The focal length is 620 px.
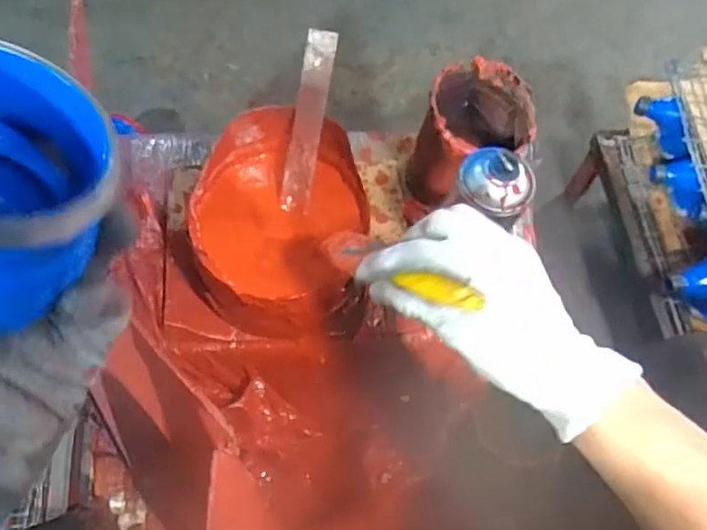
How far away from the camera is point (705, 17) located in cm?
122.5

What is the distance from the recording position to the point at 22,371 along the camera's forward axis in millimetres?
230

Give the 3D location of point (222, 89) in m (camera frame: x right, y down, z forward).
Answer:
(-0.219, -0.293, 1.022)

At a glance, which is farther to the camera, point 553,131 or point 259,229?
point 553,131

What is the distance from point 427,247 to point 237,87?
2.440 ft

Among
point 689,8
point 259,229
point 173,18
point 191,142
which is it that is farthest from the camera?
point 689,8

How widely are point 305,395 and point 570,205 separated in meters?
0.556

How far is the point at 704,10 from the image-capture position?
1228mm

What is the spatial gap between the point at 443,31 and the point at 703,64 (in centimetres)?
45.1

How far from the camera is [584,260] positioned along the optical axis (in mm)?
948

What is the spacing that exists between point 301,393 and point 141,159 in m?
0.310

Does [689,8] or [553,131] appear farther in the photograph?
[689,8]

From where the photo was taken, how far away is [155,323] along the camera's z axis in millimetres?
577

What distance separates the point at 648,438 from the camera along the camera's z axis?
338 mm

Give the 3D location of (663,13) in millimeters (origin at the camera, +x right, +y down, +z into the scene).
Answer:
(582, -476, 1211)

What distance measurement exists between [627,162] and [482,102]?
337mm

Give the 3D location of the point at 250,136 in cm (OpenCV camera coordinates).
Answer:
(-9.3, -11.5, 55.1)

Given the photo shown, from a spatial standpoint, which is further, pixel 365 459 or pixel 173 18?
pixel 173 18

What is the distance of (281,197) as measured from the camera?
1.841 ft

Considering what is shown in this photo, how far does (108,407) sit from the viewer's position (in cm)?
73.6

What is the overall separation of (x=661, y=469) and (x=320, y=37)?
398mm

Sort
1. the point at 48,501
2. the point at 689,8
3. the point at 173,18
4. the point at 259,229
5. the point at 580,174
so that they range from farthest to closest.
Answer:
the point at 689,8, the point at 173,18, the point at 580,174, the point at 48,501, the point at 259,229

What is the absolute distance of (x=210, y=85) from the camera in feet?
3.341
